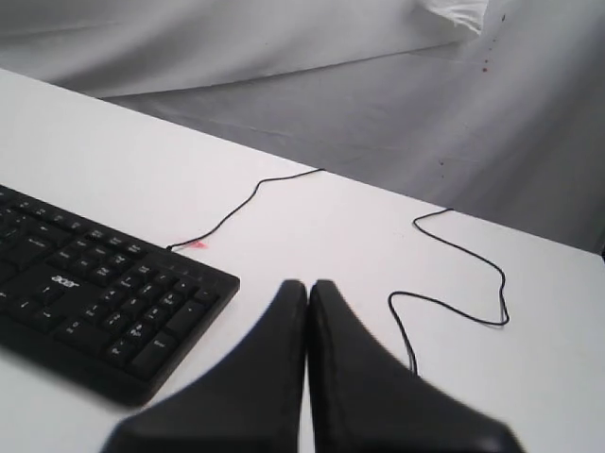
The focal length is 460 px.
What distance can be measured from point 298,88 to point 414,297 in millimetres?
791

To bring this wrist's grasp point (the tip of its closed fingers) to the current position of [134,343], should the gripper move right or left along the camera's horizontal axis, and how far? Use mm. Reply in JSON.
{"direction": "left", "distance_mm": 116}

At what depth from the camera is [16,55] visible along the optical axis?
51.38 inches

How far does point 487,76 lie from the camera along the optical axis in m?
1.00

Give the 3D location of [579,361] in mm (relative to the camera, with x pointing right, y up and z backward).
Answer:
(245, -137, -415)

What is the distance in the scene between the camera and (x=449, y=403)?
2.50 inches

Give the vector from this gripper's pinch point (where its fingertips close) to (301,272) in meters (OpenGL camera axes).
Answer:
(-0.002, -0.030, -0.337)

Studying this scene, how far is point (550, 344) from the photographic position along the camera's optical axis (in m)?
0.43

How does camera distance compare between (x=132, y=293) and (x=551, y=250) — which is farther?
(x=551, y=250)

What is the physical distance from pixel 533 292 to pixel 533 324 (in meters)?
0.06

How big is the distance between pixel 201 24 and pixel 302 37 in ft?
0.84

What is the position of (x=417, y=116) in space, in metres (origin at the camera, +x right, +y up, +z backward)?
(0.266, 0.210, -1.075)

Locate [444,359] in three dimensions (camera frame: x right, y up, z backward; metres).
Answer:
(0.117, -0.125, -0.386)

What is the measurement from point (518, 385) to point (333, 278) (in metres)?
0.18

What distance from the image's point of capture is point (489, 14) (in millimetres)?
958

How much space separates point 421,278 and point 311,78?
0.75m

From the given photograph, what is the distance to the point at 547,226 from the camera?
3.529 feet

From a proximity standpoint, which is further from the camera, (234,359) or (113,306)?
(113,306)

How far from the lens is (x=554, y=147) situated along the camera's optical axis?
101.3 centimetres

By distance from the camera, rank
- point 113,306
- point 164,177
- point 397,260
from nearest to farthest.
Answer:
1. point 113,306
2. point 397,260
3. point 164,177

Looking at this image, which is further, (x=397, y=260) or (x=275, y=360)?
(x=397, y=260)

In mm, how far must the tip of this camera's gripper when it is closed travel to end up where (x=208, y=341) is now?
258

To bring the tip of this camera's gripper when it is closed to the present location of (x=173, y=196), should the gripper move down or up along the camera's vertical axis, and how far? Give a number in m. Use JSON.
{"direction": "up", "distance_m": 0.047}

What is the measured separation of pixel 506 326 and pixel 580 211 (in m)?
0.74

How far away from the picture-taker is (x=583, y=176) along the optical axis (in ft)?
3.34

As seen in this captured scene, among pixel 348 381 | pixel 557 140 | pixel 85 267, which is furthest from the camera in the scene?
pixel 557 140

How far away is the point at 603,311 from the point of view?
0.49m
